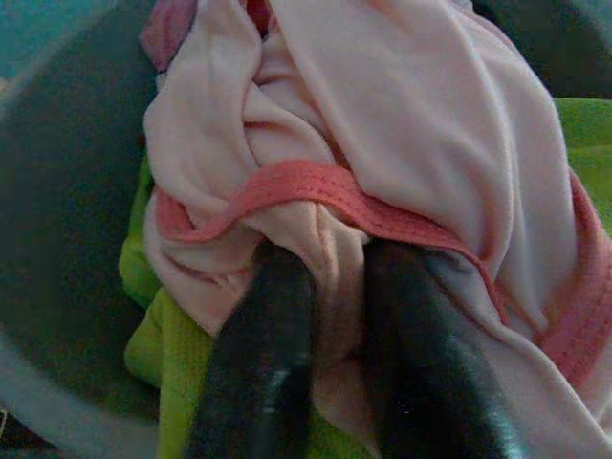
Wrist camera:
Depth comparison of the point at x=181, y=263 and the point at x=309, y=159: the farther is the point at x=181, y=263.
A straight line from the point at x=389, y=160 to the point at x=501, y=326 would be 1.6 in long.
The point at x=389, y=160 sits 3.2 in from the camera.
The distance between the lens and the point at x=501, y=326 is 3.1 in.
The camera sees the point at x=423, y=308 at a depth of 2.5 in.
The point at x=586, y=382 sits 3.0 in from the camera.
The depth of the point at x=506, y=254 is 3.4 in.
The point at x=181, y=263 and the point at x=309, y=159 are 2.0 in apart.
